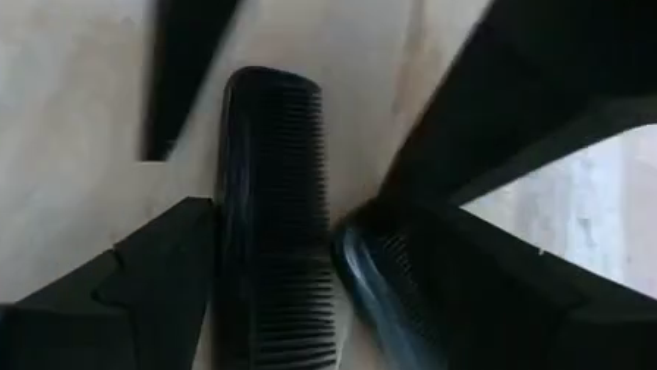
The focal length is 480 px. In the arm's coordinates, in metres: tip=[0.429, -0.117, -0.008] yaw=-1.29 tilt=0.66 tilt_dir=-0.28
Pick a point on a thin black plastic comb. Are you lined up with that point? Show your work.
Thin black plastic comb: pixel (274, 193)
Going straight down, the gripper lands at: (307, 206)
Error right in the image: about -0.012 m
Error up in the image: about 0.002 m
Image right, in the arm's axes = (cos(yaw), sin(yaw)) = (cos(-1.29), sin(-1.29)) = (0.277, -0.961)
Image up, in the arm's axes = (-sin(yaw), cos(yaw)) = (0.961, 0.277)
Move = error right * image right + error up * image up = -0.012 * (0.277, -0.961) + 0.002 * (0.961, 0.277) = (-0.001, 0.012) m
New position = tip + move = (0.429, -0.117) + (-0.001, 0.012) = (0.428, -0.105) m
Length of the move = sqrt((-0.001)^2 + 0.012^2) = 0.012 m
Lined up (within 0.02 m)? 0.012 < 0.02, so yes
